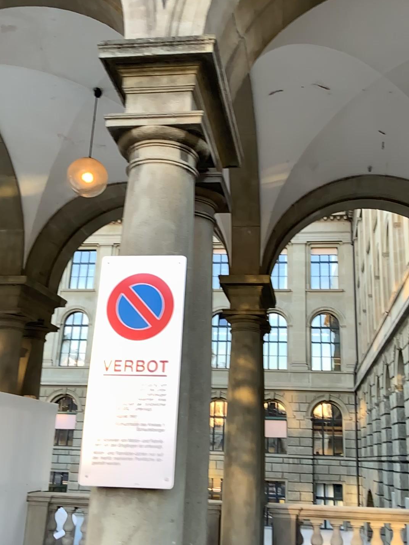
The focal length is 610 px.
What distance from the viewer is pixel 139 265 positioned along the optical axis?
2842 mm

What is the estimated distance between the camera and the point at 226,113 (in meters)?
3.87

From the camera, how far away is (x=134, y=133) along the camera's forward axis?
121 inches

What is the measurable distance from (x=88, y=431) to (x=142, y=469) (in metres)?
0.30

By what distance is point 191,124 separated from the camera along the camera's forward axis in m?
3.07

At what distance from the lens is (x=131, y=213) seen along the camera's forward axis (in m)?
2.99

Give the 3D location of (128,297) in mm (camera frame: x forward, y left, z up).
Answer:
(2774, 342, -110)

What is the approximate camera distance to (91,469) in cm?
262

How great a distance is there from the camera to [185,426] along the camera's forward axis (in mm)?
3293

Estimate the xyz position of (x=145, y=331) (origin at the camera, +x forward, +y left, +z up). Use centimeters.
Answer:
(274, 26, -26)

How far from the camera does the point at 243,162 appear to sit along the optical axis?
13.3ft

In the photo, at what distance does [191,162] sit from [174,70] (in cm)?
50

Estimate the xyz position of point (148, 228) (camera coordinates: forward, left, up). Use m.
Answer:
(2.97, 0.27, 0.22)

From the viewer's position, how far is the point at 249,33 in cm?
407
